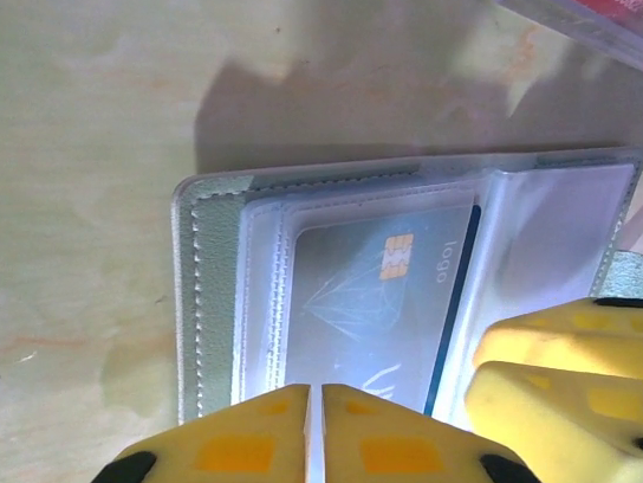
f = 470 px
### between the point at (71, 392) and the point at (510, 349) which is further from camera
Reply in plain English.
The point at (510, 349) sits farther back.

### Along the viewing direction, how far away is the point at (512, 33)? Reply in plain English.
I'd estimate 112 mm.

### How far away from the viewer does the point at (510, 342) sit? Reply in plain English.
I'd estimate 127 mm.

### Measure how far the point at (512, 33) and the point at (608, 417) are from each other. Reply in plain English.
Roughly 88 mm.

